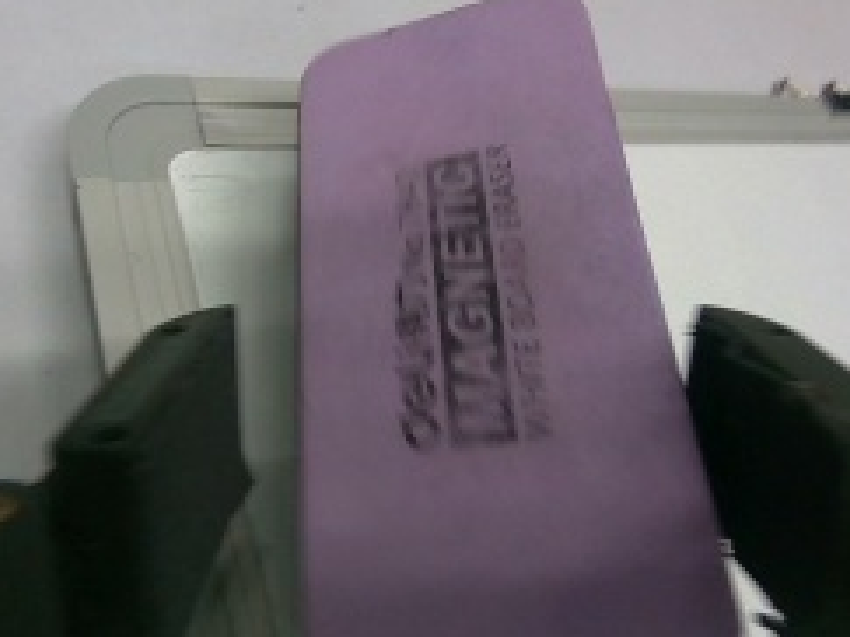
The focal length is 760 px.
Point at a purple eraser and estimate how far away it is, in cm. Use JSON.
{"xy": [519, 593], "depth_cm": 8.1}
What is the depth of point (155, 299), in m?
0.129
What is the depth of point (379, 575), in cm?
8.6
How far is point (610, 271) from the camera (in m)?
0.093
